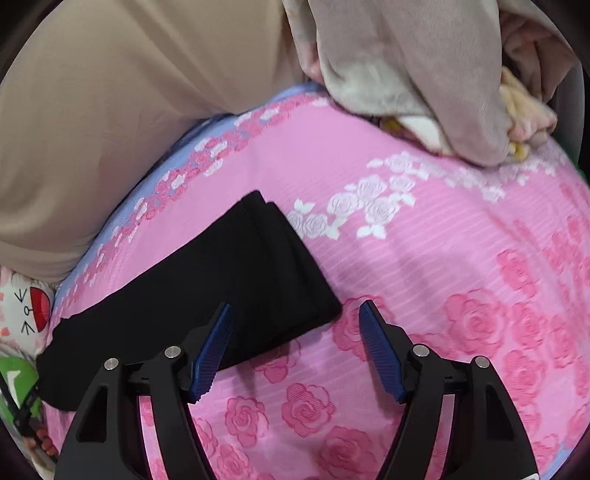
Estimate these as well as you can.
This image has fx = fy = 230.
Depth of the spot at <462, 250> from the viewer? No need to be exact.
0.12 metres
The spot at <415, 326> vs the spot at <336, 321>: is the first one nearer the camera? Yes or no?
yes
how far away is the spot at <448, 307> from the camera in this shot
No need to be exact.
0.10 metres
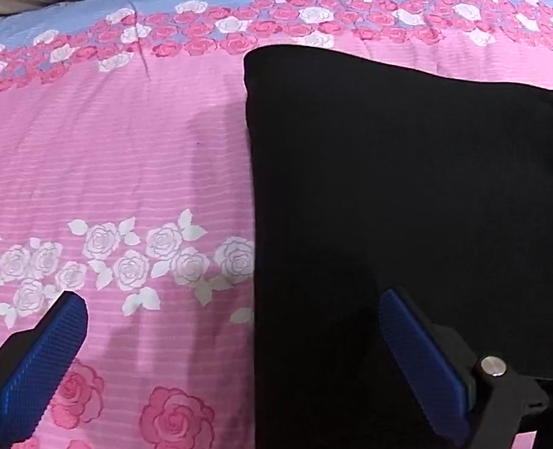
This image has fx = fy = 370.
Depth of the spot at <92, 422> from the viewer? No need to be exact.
0.14 metres
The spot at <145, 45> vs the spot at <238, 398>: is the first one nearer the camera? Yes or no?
no
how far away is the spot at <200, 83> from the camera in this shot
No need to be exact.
0.28 metres
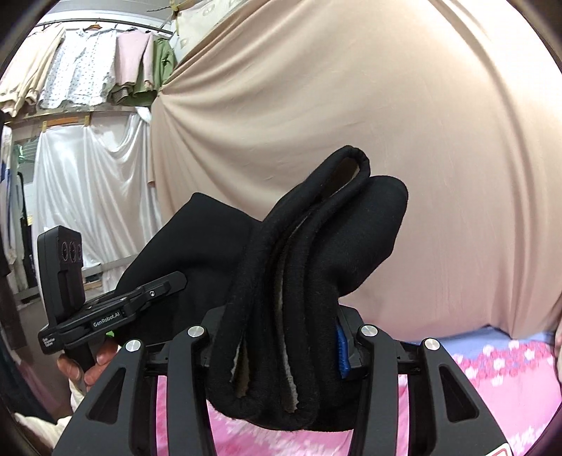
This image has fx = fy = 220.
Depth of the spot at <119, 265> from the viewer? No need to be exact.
0.77 metres
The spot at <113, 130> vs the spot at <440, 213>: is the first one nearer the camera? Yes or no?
no
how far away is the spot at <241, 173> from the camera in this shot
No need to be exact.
0.57 metres
